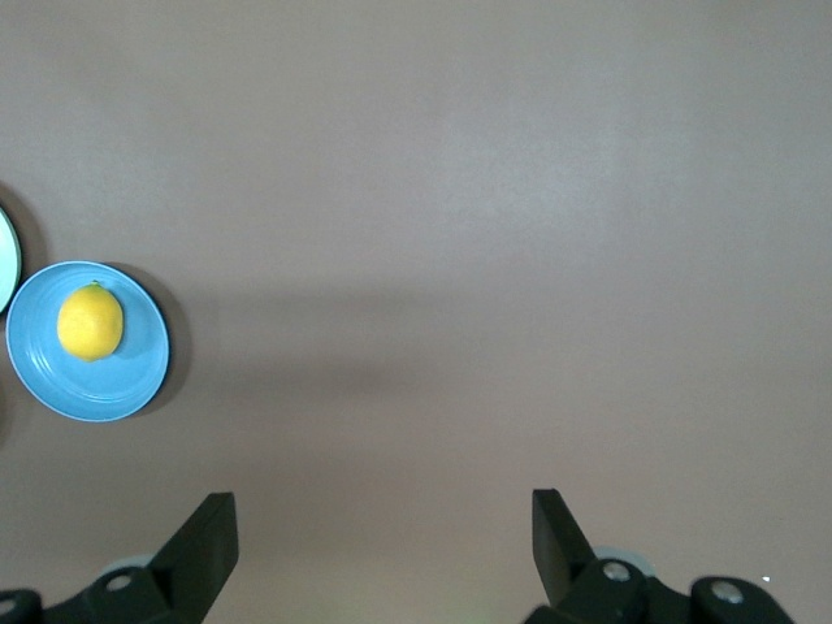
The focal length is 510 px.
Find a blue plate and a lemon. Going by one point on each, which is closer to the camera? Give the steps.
Blue plate: at (108, 389), depth ≈ 62.1 cm
Lemon: at (91, 319), depth ≈ 56.0 cm
Comparison: 56.0 < 62.1
Closer to the camera: lemon
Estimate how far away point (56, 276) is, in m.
0.593
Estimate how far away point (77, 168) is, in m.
0.589
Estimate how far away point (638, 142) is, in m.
0.557
